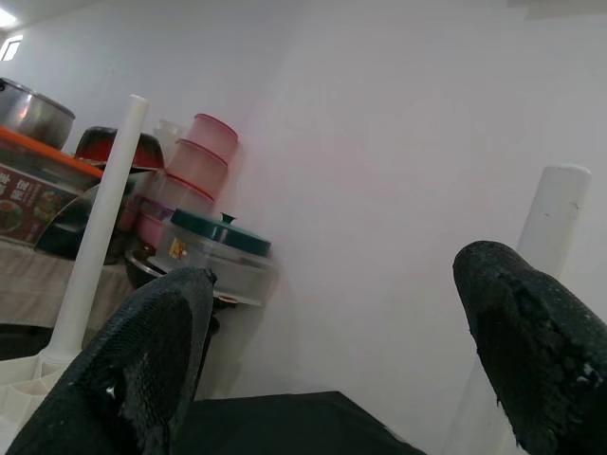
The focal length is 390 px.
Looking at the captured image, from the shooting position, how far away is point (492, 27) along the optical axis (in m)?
0.860

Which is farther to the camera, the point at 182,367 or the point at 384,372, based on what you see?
the point at 384,372

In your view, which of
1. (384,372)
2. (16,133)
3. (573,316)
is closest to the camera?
(573,316)

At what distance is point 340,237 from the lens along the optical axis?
2.889 ft

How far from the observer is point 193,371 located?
0.281 feet

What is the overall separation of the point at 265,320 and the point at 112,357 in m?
0.911

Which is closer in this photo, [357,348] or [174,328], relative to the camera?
[174,328]

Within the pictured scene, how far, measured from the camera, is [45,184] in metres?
1.266

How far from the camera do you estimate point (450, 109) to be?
0.851 m

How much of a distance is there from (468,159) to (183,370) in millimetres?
841

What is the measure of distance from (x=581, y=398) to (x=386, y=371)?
0.784 metres

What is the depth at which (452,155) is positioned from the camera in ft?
2.713

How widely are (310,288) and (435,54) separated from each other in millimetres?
619

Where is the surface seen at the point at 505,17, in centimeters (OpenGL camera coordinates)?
(44.9, 45.7, -85.0)

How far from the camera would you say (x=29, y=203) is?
1253 mm

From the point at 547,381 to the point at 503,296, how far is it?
1.7 centimetres

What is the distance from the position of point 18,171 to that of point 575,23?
155.0 cm

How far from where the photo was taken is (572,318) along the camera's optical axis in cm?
6.4

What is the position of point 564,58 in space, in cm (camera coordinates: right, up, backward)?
(55.1, 34.8, -80.9)

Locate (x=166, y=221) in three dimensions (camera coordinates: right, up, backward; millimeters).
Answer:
(-354, 5, -991)

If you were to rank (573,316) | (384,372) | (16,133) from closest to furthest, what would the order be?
1. (573,316)
2. (384,372)
3. (16,133)

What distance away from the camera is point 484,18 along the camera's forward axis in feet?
2.856

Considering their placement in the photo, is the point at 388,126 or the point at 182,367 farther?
the point at 388,126
